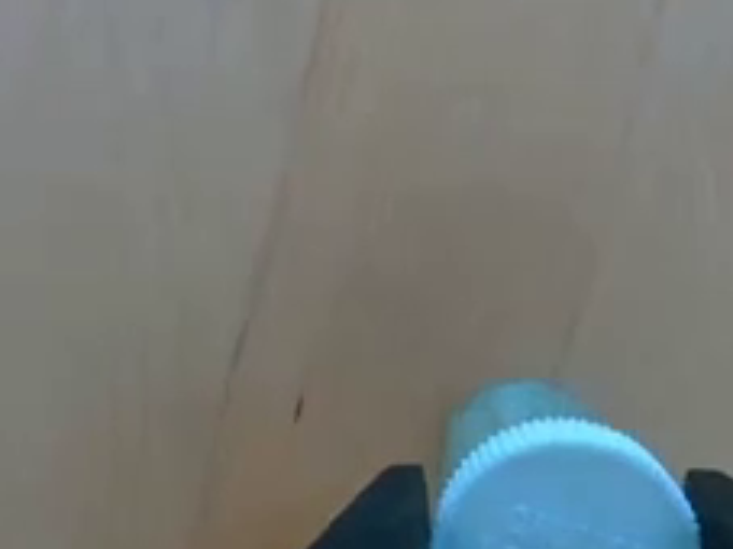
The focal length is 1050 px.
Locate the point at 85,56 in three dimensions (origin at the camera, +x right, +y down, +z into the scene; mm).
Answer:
(-40, -31, 157)

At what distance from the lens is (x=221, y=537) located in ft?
0.52

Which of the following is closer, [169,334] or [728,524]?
[728,524]

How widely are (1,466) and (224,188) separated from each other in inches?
2.09

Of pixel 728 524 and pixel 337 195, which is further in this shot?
pixel 337 195

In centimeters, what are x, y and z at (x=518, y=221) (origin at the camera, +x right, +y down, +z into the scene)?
(2.3, -0.8, 15.5)

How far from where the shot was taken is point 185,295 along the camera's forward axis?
0.16m

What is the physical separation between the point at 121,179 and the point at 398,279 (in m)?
0.04

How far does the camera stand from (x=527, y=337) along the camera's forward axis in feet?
0.51

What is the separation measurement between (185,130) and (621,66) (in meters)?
0.06

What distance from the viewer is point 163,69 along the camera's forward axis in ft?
0.51

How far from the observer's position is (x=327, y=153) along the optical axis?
0.511ft

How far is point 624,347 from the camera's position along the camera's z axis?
0.15 m

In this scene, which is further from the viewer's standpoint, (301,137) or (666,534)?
(301,137)

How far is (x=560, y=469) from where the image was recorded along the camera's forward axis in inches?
3.59

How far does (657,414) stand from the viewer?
0.507ft

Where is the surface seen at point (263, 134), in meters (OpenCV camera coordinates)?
(-0.014, -0.020, 0.156)

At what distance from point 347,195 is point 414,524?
7.4cm

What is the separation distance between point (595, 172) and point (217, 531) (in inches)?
3.07

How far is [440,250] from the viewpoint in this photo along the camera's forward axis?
155mm
